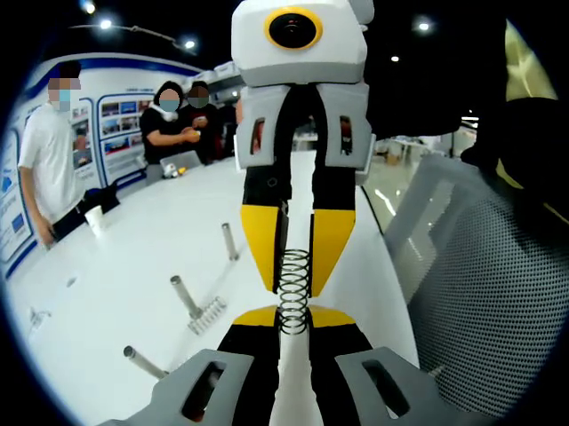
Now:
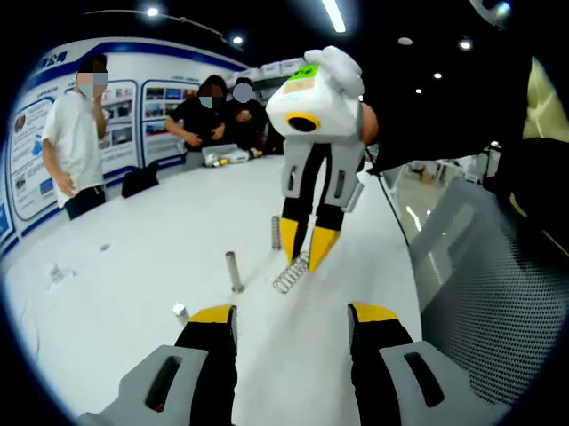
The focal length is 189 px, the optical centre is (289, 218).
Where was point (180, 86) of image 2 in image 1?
[135, 98]
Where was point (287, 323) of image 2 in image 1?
hidden
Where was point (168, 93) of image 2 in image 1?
[123, 107]
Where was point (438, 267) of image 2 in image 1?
[422, 253]
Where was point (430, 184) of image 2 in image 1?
[396, 165]
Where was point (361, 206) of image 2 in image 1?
hidden
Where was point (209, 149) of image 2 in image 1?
[167, 159]
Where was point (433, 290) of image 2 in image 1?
[417, 282]
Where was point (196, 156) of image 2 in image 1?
[156, 169]
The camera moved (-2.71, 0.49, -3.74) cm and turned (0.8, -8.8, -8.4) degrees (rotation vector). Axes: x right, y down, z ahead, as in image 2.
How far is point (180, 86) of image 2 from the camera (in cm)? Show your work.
Match in image 1: (135, 98)
Lens distortion: too large to triangulate
Estimated depth ≈ 174.2 cm
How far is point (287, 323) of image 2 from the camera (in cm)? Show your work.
Match in image 1: hidden, so can't triangulate
Estimated depth ≈ 18.4 cm
